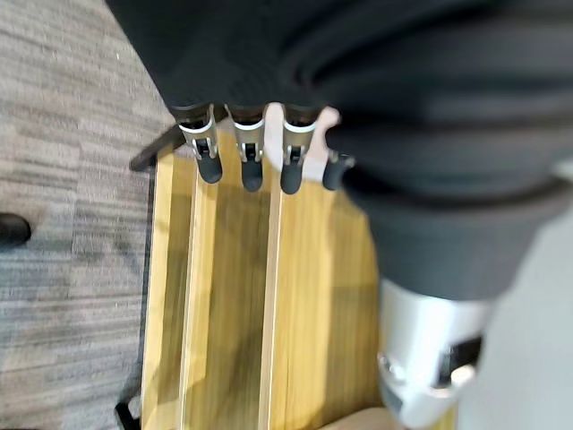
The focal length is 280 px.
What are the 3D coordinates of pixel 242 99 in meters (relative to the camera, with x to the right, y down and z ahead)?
(-0.014, -0.036, 0.076)

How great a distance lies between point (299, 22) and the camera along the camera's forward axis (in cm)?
4.6

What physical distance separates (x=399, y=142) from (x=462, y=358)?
0.163ft

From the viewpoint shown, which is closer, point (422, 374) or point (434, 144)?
point (434, 144)

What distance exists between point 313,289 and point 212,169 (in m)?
0.13

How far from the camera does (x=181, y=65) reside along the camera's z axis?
63 millimetres

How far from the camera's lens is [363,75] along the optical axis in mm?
48

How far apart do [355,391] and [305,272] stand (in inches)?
5.59

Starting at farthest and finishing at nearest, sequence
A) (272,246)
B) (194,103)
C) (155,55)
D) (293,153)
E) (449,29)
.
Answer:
(272,246), (293,153), (194,103), (155,55), (449,29)

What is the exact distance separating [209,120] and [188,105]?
0.090ft

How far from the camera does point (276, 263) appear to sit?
218 mm

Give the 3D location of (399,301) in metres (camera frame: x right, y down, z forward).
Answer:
(0.023, 0.015, 0.061)

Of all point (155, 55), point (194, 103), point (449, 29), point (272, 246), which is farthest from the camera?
point (272, 246)

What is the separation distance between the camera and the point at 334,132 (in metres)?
0.06

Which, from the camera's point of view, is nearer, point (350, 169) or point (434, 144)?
point (434, 144)

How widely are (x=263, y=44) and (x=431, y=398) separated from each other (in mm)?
86

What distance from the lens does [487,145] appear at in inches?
1.63

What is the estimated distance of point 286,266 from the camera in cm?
22.3

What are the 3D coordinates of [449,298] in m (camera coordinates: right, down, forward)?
(0.031, 0.013, 0.055)

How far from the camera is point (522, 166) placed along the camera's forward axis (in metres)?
0.04

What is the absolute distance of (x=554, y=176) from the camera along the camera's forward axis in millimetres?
45

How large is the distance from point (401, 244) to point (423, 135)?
0.067ft

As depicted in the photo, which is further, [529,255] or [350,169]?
[529,255]
